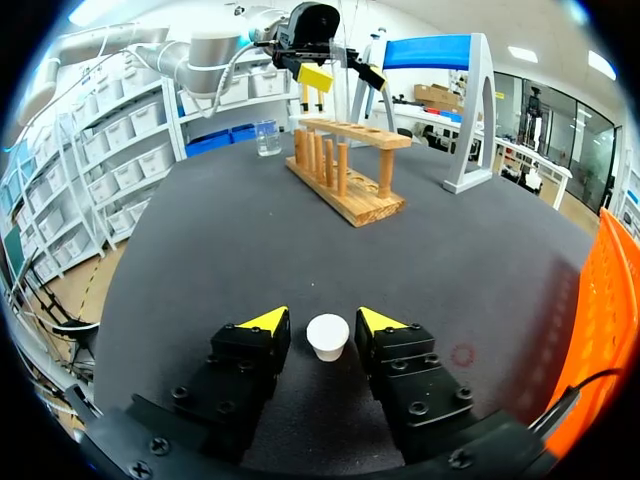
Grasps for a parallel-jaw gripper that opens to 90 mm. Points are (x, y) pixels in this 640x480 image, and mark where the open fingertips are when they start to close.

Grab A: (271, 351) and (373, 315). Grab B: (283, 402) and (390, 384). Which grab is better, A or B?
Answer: A

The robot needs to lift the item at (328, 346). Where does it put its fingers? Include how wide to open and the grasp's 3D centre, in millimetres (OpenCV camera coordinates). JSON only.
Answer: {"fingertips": [[293, 349], [364, 341]], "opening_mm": 42, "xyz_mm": [3, 65, 110]}

